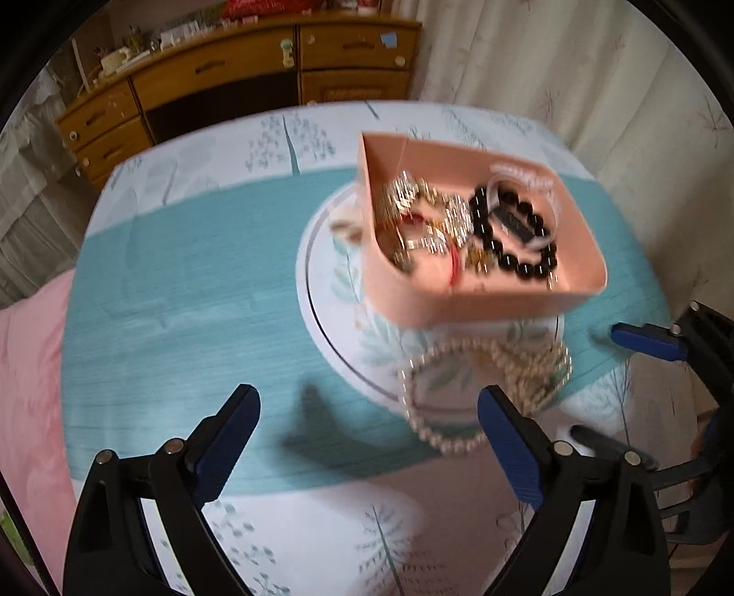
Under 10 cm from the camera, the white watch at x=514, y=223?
nope
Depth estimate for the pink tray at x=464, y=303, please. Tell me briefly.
About 13.8 cm from the camera.
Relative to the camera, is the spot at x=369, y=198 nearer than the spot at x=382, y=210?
yep
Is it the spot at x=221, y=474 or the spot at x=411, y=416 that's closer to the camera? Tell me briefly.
That would be the spot at x=221, y=474.
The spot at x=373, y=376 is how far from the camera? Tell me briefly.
Approximately 15.5 cm.
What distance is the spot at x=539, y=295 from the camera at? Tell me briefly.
Estimated at 13.6 cm.
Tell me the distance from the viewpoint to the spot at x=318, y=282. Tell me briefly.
17.5 cm or so.
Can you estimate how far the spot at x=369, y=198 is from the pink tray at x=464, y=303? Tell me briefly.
Best guess: 7.3 cm.
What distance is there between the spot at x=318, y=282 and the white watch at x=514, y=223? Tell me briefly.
About 16.1 cm apart.
